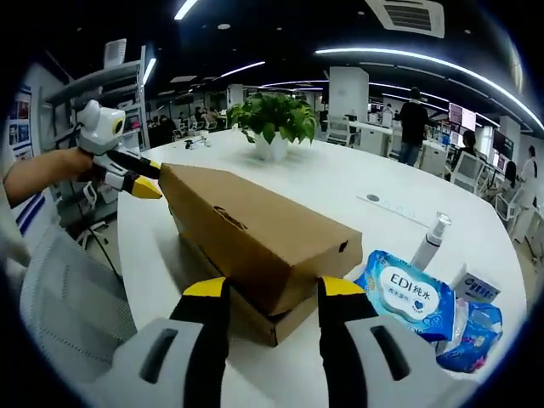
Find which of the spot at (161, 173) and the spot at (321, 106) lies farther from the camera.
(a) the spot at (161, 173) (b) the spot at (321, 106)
b
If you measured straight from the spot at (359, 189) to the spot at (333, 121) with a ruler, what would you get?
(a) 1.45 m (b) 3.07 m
b
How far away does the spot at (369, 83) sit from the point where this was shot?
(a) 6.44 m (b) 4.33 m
b
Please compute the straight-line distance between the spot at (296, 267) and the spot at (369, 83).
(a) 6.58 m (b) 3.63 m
a
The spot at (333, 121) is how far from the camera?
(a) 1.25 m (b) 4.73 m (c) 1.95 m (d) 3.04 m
d
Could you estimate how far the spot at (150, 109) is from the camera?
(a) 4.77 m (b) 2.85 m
a
